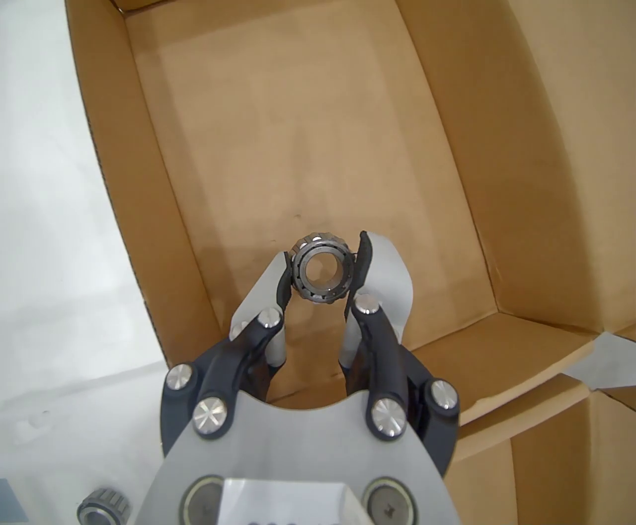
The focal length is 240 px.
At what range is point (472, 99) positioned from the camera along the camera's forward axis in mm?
141

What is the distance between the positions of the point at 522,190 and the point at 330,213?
0.385 feet

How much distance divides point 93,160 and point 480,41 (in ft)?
0.856

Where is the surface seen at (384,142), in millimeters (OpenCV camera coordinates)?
(53, -78, 167)

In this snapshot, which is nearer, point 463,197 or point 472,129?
point 472,129

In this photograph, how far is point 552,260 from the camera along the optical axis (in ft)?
0.413

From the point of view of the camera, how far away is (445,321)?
170 mm

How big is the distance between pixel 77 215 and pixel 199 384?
17.3cm

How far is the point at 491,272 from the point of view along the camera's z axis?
165 mm

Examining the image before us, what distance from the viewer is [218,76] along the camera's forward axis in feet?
0.525

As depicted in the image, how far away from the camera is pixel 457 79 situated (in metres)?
0.145

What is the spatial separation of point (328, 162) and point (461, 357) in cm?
15.3

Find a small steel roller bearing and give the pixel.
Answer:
(318, 278)

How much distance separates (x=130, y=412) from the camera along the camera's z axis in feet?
0.538

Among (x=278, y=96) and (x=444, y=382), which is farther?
(x=278, y=96)

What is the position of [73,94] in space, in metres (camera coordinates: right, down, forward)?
(-0.174, -0.116, 0.159)

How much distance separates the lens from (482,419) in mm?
111
